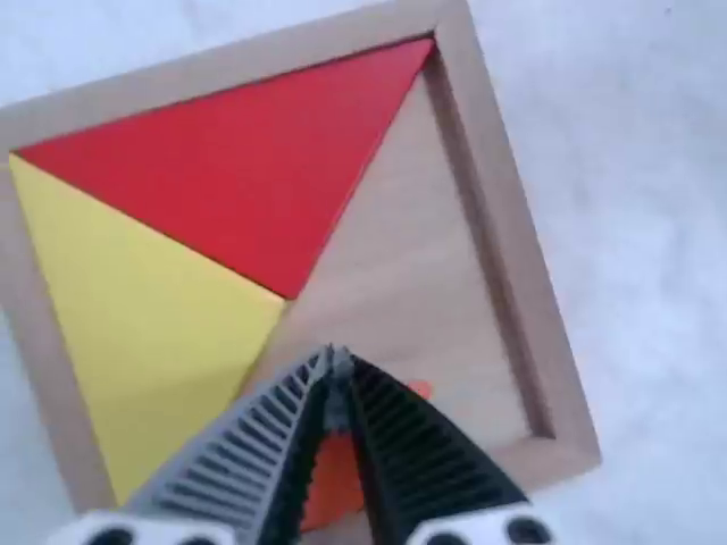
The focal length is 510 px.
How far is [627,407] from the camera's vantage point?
13.3 centimetres

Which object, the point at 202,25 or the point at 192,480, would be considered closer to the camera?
the point at 192,480

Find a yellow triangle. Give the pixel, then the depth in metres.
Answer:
[136, 341], 0.114 metres

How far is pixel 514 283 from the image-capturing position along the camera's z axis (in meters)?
0.12

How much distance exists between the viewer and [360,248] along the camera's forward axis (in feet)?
0.41

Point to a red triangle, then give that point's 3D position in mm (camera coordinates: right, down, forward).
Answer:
[244,170], at (-27, -23, 115)

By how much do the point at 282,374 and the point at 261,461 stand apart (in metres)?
0.02

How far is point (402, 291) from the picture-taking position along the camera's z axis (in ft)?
0.41

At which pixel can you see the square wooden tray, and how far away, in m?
(489,204), 0.121 m

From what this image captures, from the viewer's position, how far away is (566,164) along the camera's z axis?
0.13m

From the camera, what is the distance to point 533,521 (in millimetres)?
74

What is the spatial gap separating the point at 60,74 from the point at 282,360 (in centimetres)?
8.5

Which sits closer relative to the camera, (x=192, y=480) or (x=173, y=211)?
(x=192, y=480)

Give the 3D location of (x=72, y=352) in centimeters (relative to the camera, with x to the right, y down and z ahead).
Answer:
(-6.4, 1.7, 11.3)

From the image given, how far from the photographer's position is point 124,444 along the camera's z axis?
11.4 cm

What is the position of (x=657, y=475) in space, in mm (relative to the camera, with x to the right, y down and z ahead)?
(76, 52, 133)

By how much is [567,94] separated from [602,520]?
10.9cm

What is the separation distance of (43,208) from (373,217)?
7.3 cm

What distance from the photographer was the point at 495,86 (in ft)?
0.42
